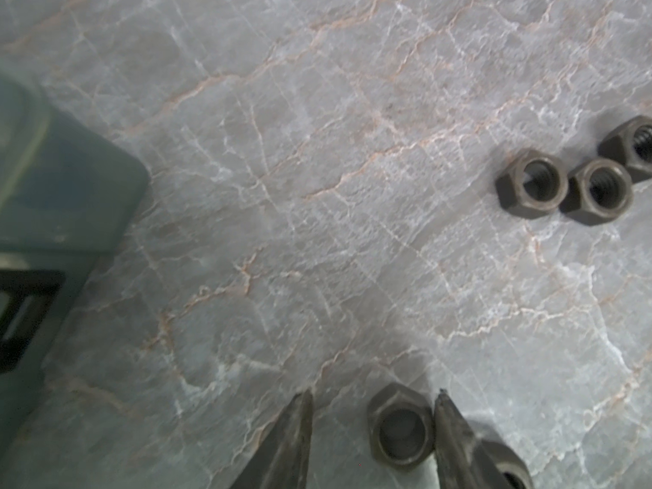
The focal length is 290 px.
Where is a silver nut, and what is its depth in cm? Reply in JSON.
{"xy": [601, 195], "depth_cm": 11.4}
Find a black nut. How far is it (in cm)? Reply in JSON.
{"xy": [638, 144], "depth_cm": 11.4}
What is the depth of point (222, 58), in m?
0.111
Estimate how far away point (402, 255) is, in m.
0.108
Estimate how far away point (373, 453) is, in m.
0.090
